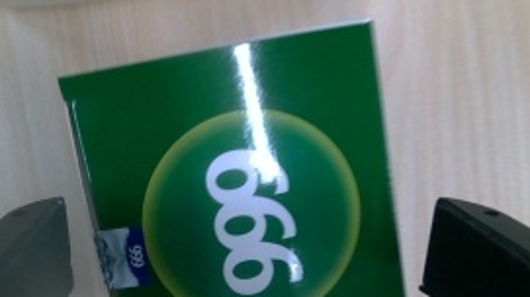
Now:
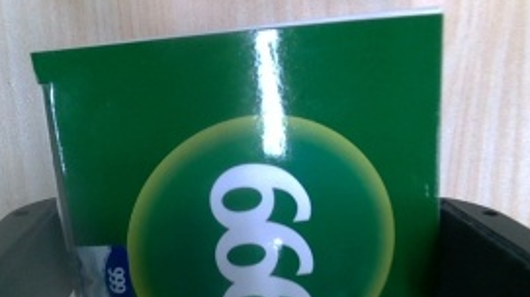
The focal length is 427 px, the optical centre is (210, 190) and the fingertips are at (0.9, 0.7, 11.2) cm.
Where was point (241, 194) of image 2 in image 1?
[230, 175]
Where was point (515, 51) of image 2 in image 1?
[456, 54]
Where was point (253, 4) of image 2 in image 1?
[228, 33]
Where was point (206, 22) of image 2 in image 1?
[190, 48]
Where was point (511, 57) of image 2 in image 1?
[454, 59]
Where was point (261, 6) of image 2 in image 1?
[235, 33]
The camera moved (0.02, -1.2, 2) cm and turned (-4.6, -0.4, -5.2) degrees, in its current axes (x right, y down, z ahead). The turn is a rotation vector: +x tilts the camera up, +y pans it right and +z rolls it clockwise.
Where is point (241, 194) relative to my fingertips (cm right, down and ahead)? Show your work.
Same point in image 1: (230, 175)
Lens distortion: small
Corrected for the turn = (230, 175) rotated by (4.6, 0.4, 5.2) degrees = (236, 143)
Parallax in y = 143 − 194 = -51 px
Pixels from centre = 143 − 190 = -47 px
Depth = (focal length × move down − pixels from centre × move ahead) / parallax = (427 × (-1.2) − (-47) × 2) / (-51) = (-512.4 − (-94)) / (-51) = -418.4 / (-51) = 8.2 cm
Right of the camera = (x − centre x) × depth / focal length = (241 − 210) × 8.2 / 427 = 0.6 cm
Down from the camera = (y − centre y) × depth / focal length = (194 − 190) × 8.2 / 427 = 0.1 cm
From the fingertips = (right, down, depth) − fingertips = (0.6, 0.1, 8.2) − (0.9, 0.7, 11.2) = (-0.3, -0.6, -3.0) cm
Between the fingers? maybe
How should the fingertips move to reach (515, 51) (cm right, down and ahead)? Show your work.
Same point in image 1: (456, 54)
Lens distortion: small
Corrected for the turn = (456, 54) rotated by (4.6, 0.4, 5.2) degrees = (480, 39)
Parallax in x = 480 − 515 = -35 px
Pixels from centre = 480 − 210 = 270 px
Depth = (focal length × move right − pixels from centre × move ahead) / parallax = (427 × 0.02 − 270 × 2) / (-35) = (8.54 − 540) / (-35) = -531.46 / (-35) = 15.2 cm
Right of the camera ≈ 11.0 cm
Down from the camera ≈ -5.0 cm
From the fingertips = (right, down, depth) − fingertips = (11.0, -5.0, 15.2) − (0.9, 0.7, 11.2) = (10.1, -5.7, 4.0) cm
Between the fingers? no
